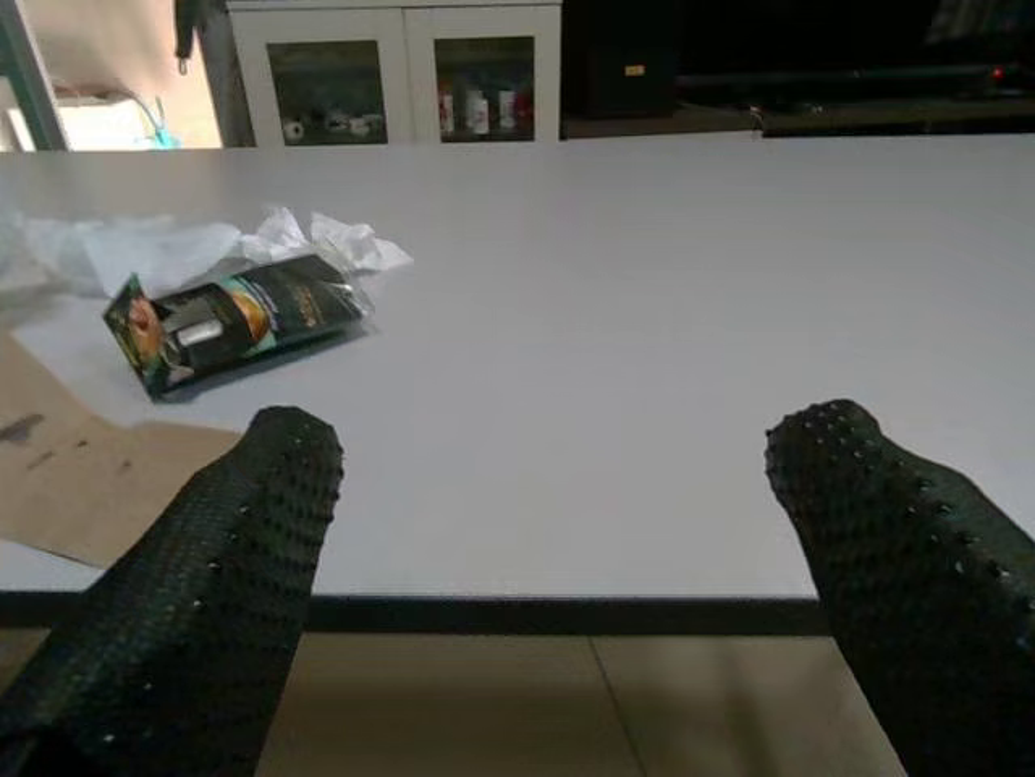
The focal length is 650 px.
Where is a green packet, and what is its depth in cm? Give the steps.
Pixel: (196, 332)
Edge pixels: (120, 345), (333, 268)
Span in pixels = √((333 − 120)² + (345 − 268)²) = 226 px
Real span ≈ 9.4 cm
Depth = focal length × real span / span in pixels = 650 × 9.4 / 226 = 27.0 cm
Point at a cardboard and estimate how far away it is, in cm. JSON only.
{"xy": [88, 481], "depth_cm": 21.1}
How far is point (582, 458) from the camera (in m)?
0.220
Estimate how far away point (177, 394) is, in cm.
26.6
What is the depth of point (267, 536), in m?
0.072
